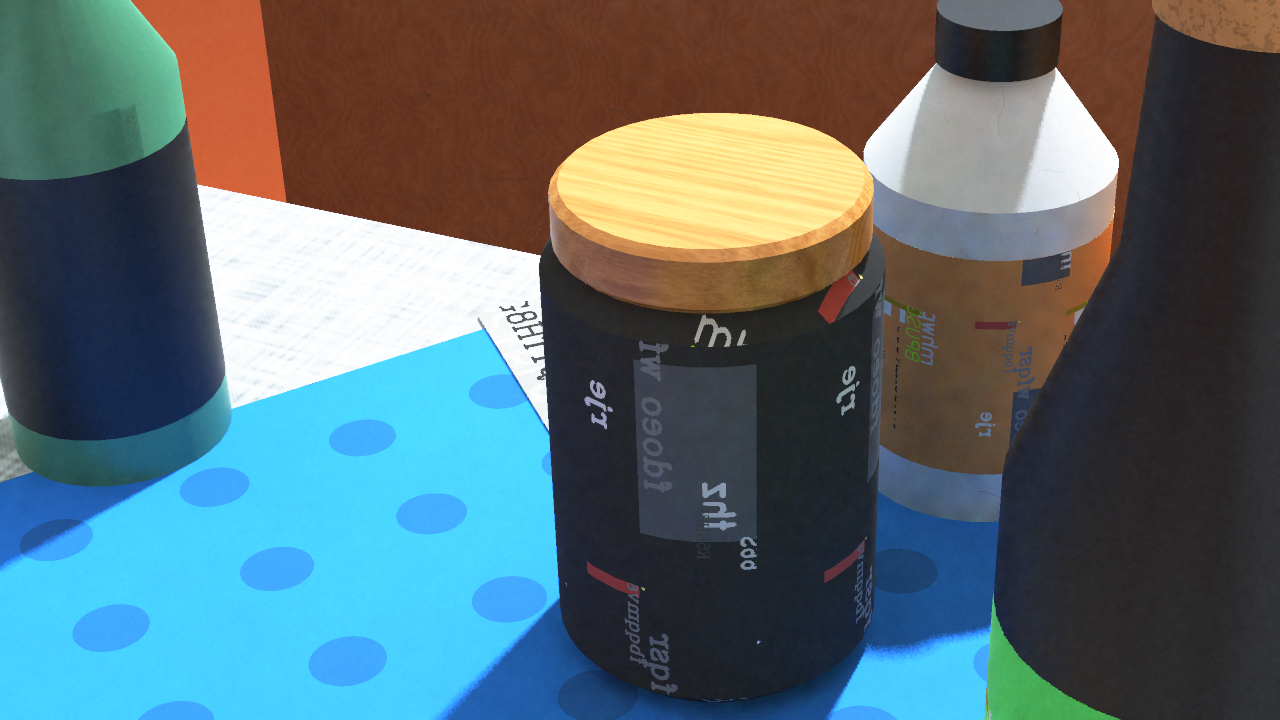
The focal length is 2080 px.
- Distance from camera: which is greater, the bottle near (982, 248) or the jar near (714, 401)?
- That would be the bottle.
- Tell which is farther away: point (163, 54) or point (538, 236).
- That would be point (538, 236).
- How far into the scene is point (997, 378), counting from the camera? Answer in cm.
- It's 51.7 cm away.
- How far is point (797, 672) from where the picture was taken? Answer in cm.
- Depth: 47.5 cm.
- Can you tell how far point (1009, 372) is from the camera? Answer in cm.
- Its depth is about 51.6 cm.
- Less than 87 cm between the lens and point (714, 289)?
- yep
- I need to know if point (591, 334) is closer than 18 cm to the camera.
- nope
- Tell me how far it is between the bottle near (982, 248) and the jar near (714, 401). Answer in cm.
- Around 10.0 cm, point to point.
